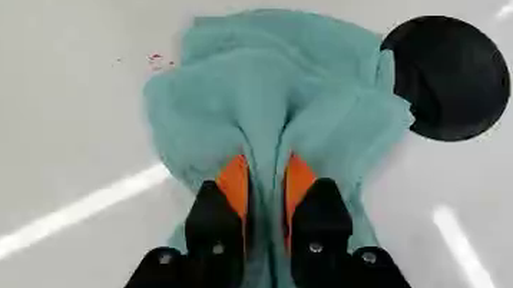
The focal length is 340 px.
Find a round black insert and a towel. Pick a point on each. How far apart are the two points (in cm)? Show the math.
Round black insert: pixel (452, 69), depth ≈ 23.0 cm
Towel: pixel (270, 83), depth ≈ 18.5 cm
Gap in the image plane ≈ 12.4 cm
Depth gap = 23.0 − 18.5 = 4.5 cm
Distance = √(gap in the image plane² + depth gap²) = √(12.4² + 4.5²) = 13.2 cm
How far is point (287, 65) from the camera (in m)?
0.193
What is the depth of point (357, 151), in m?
0.191
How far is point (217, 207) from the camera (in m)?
0.132
